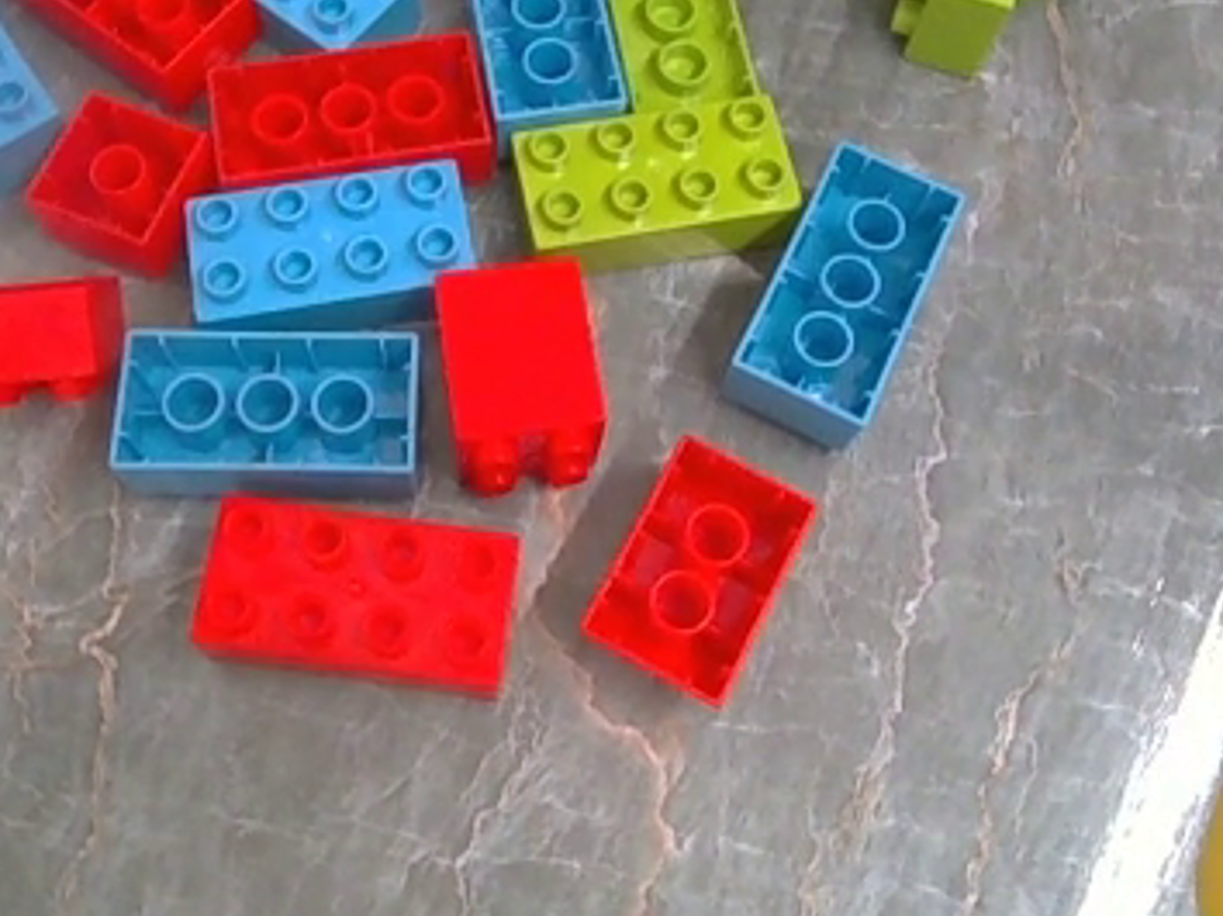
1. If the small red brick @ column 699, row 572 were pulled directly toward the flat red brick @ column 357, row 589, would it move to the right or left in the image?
left
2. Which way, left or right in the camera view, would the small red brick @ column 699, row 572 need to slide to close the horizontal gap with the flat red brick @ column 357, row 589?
left
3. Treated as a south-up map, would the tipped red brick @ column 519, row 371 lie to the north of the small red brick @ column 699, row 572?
no
